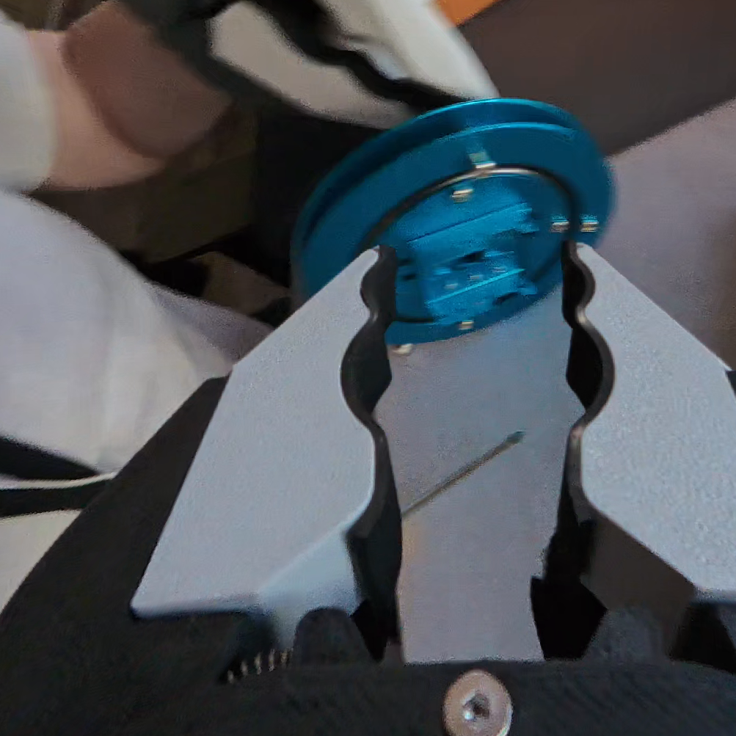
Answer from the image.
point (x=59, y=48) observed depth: 42.6 centimetres.
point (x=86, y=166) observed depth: 45.2 centimetres.
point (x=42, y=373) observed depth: 33.9 centimetres.
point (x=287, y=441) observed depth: 8.7 centimetres.
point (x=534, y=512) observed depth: 23.8 centimetres.
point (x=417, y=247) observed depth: 19.8 centimetres.
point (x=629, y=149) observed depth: 24.6 centimetres.
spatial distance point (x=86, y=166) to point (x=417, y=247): 34.5 centimetres.
